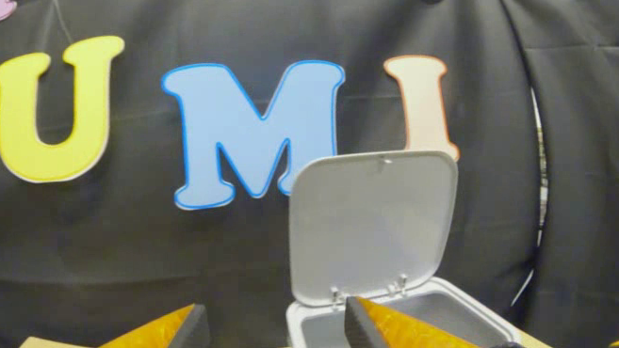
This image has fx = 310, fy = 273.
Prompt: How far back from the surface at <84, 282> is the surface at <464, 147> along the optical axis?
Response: 22.1 centimetres

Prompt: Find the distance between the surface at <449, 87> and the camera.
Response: 68.8 centimetres

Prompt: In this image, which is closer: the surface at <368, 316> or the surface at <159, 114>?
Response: The surface at <368, 316>

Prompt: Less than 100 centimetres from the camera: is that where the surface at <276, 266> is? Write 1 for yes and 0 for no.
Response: 1

